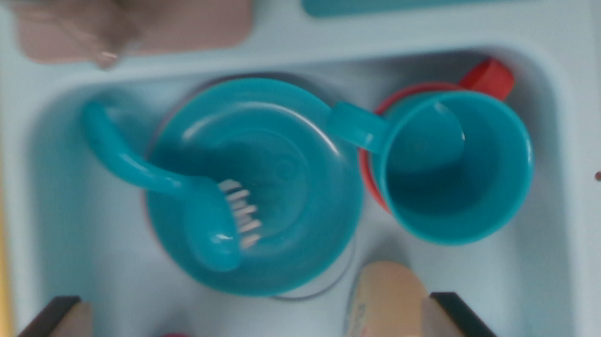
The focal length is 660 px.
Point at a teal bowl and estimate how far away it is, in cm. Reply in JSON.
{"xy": [250, 130], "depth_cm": 30.2}
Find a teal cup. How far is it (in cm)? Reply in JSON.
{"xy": [452, 160], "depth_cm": 28.7}
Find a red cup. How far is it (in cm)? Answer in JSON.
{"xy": [490, 76], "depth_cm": 27.2}
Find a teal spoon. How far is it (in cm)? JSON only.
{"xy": [217, 211], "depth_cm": 27.3}
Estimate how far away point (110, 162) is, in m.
0.288
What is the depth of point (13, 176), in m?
0.249
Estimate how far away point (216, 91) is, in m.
0.296
